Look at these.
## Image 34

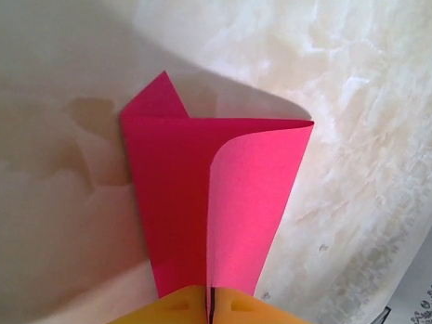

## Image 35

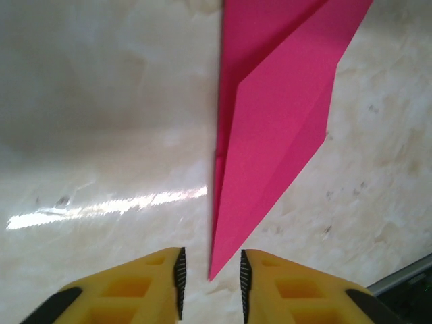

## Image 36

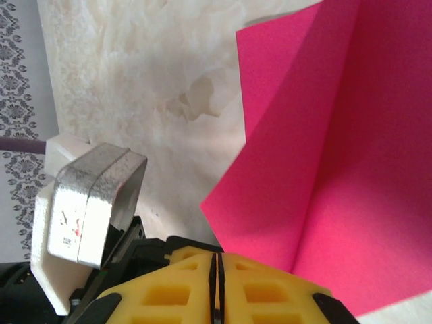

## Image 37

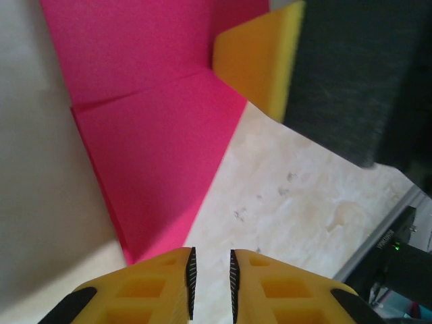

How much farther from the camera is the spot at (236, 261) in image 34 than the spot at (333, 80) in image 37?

2.2 inches.

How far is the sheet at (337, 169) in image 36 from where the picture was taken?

4.3 inches.

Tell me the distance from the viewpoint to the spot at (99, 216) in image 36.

3.9 inches.

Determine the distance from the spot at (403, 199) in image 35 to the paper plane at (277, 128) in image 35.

8.7 inches.

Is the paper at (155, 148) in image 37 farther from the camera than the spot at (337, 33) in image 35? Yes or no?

No.

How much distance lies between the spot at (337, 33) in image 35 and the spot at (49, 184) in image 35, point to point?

7.3 inches.

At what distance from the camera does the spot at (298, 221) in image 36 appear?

5.1 inches.

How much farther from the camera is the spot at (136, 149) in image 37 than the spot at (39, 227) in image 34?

1.0 inches.

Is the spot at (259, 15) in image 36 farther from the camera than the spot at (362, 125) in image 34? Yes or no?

No.

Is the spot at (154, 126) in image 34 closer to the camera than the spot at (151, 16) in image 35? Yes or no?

Yes.

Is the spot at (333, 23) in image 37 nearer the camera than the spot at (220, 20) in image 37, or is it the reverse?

The spot at (333, 23) in image 37.

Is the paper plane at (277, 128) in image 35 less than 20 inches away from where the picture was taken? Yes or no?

Yes.

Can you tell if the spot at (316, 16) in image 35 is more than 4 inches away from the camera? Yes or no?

Yes.

